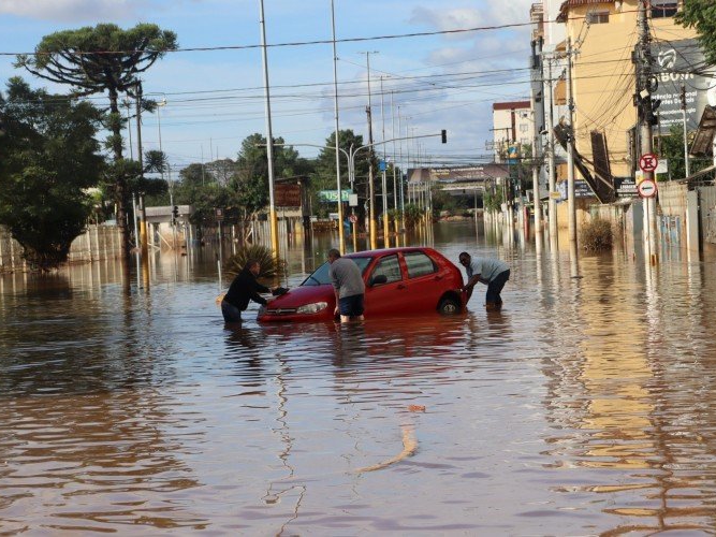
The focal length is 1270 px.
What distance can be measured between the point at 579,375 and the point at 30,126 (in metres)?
51.8

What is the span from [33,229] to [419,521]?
176 feet

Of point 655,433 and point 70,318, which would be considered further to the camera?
point 70,318

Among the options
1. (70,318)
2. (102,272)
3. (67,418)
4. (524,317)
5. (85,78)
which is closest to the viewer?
(67,418)

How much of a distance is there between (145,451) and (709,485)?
442 centimetres

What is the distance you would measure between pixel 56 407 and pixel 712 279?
20417mm

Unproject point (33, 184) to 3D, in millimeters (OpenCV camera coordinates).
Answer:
(-15127, -3932, 59142)

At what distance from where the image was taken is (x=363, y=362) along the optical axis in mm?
15758

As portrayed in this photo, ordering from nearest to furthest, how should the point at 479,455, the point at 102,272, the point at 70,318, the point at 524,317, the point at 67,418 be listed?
the point at 479,455, the point at 67,418, the point at 524,317, the point at 70,318, the point at 102,272

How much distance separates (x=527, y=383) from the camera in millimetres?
13128

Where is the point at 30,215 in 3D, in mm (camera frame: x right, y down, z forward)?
(-15050, -2443, 58266)

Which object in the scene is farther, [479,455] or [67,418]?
[67,418]

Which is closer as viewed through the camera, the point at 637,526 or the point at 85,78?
the point at 637,526

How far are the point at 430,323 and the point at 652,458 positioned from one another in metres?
12.0

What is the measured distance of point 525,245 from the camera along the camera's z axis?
68.1m

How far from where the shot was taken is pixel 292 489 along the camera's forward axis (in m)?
8.32

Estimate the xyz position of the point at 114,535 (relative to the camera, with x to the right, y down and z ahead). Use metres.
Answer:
(-1.41, 1.54, 7.32)

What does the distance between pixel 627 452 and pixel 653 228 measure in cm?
2890

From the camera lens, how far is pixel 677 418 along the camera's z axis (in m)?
10.5

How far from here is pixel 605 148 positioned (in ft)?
235

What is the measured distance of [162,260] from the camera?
67952 millimetres

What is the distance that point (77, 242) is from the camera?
7030cm

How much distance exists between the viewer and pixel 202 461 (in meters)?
9.48
